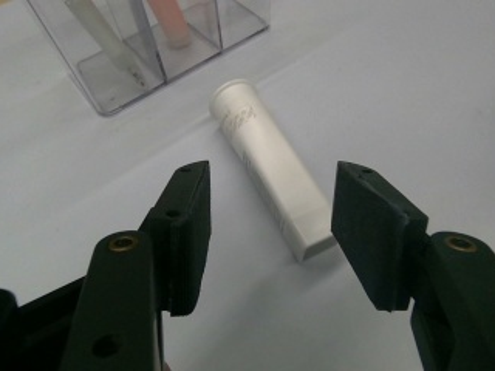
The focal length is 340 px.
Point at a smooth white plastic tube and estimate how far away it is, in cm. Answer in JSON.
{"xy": [290, 192], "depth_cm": 14.1}
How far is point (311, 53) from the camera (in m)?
0.212
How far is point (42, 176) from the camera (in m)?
0.177
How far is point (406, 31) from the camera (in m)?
0.218
